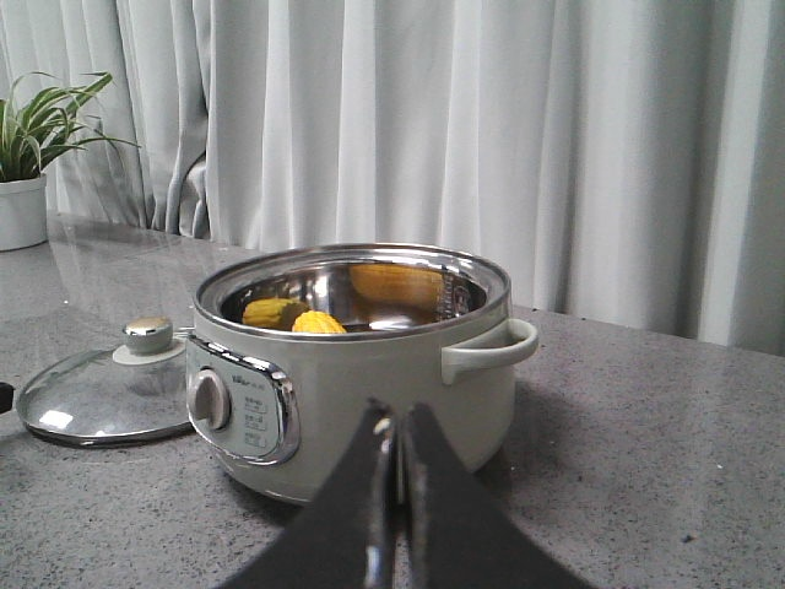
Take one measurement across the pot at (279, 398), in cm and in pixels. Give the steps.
True size ≈ 23.3 cm
Edges: (187, 397), (536, 331)
Size in pixels = sqrt((536 - 187)^2 + (397 - 331)^2) = 355 px
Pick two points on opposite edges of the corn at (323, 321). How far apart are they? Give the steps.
True size ≈ 3.5 cm
Edges: (296, 320), (339, 323)
Size in pixels = sqrt((339 - 296)^2 + (323 - 320)^2) = 43 px
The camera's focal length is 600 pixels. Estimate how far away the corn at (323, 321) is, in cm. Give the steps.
Distance = focal length * true size / size in pixels = 600 * 3.5 / 43 = 48.8 cm
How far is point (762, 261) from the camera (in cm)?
63.8
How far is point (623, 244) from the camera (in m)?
0.694
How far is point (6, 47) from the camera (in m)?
1.382
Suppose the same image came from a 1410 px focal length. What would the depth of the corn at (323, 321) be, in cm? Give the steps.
Distance = focal length * true size / size in pixels = 1410 * 3.5 / 43 = 114.8 cm
